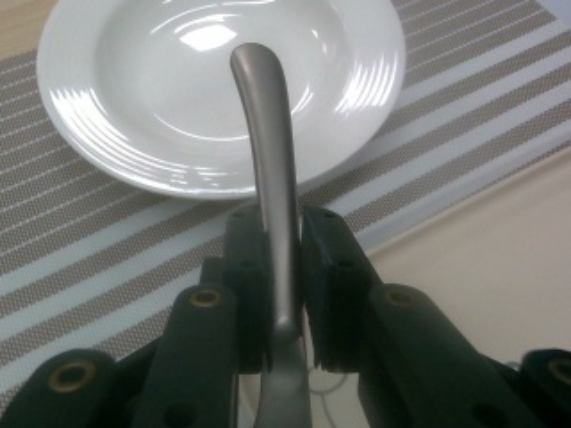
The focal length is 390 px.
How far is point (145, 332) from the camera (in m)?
0.189
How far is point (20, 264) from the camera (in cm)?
20.3
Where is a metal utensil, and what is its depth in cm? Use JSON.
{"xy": [268, 170], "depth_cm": 10.6}
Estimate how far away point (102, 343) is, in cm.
18.7
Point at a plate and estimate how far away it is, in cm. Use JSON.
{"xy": [136, 107], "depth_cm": 23.3}
